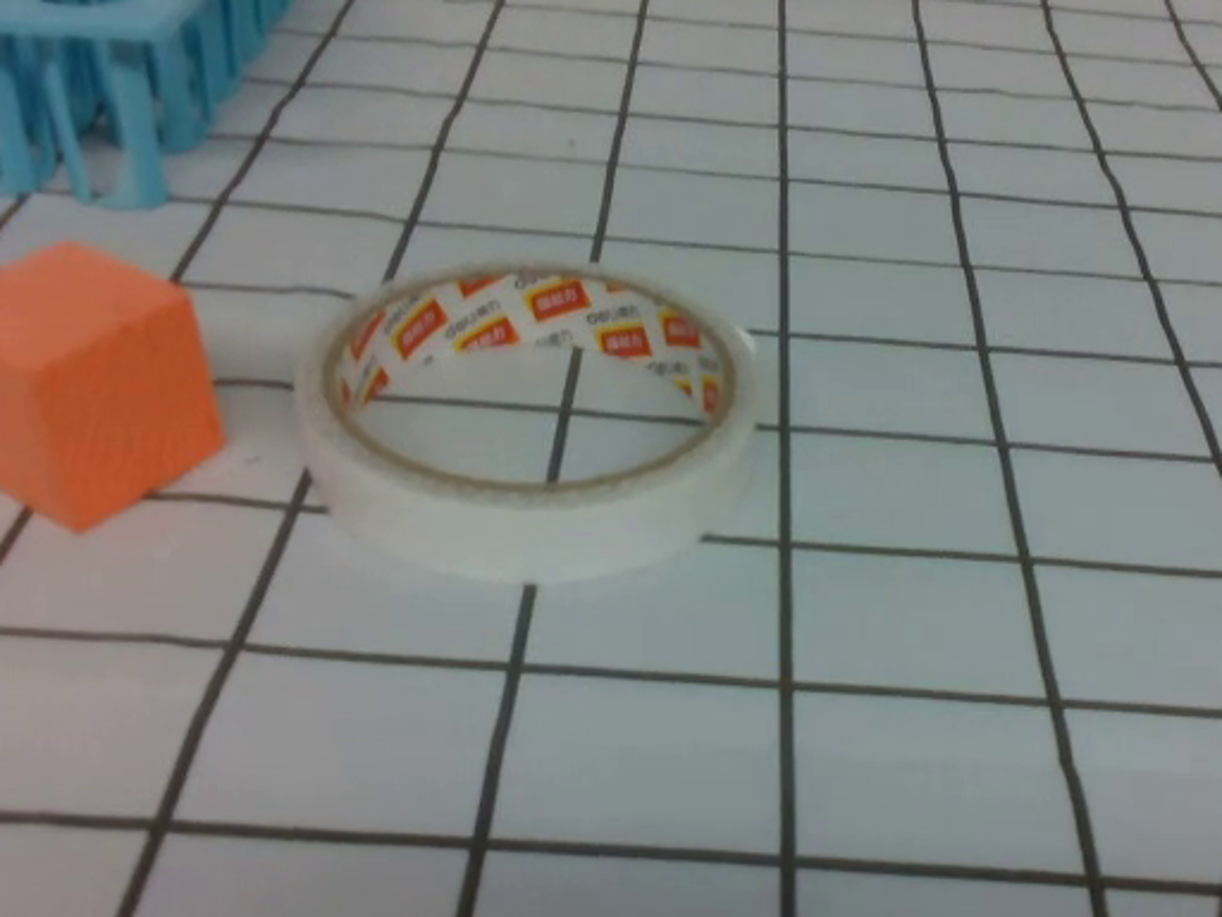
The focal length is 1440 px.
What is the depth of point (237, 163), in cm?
39.6
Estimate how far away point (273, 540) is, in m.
0.280
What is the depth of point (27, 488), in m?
0.275
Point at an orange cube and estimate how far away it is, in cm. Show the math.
Position in the image: (101, 402)
Edge pixels: (106, 256), (106, 517)
Size in the image = 517 - 256 = 261 px
Real size ≈ 5.0 cm
Depth = focal length × real size / size in the image = 1440 × 5.0 / 261 = 27.6 cm
